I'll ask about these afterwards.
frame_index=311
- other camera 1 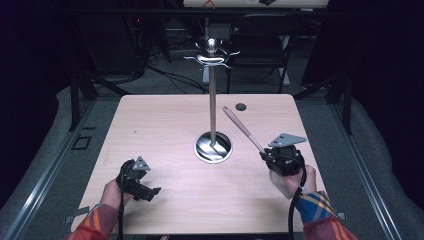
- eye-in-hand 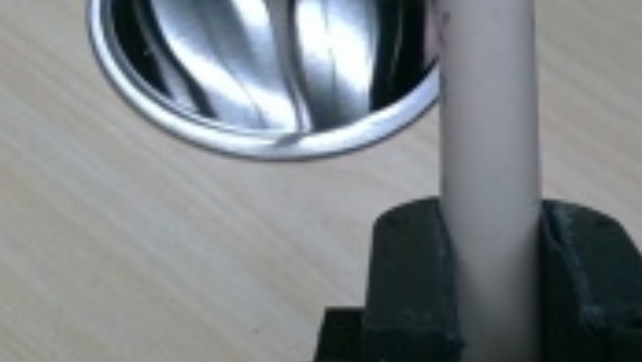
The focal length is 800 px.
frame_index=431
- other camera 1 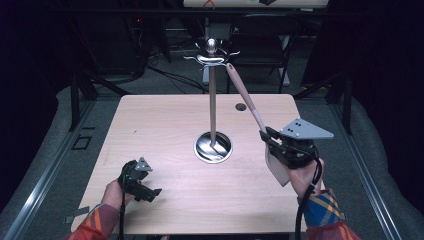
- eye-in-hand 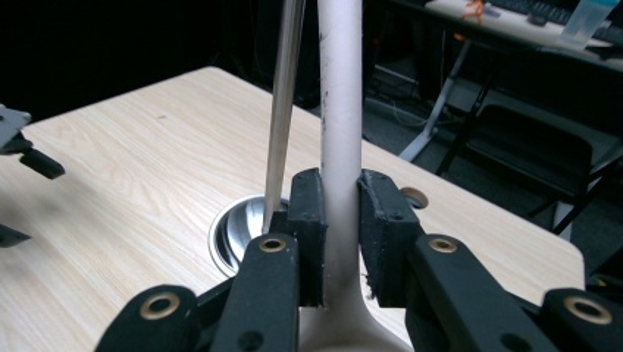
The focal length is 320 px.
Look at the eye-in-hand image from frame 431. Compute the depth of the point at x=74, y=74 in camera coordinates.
1162 mm

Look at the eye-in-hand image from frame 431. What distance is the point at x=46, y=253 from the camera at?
355 mm

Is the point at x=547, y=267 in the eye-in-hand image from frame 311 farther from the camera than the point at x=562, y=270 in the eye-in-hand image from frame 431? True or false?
false

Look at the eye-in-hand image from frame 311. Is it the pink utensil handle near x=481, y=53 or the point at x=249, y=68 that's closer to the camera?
the pink utensil handle near x=481, y=53

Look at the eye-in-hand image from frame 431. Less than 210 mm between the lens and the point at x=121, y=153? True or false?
false

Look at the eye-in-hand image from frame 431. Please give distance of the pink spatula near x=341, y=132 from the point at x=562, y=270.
511 mm

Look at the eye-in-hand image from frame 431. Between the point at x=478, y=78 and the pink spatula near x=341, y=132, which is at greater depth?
the point at x=478, y=78

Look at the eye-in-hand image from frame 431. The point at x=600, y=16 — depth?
931 mm

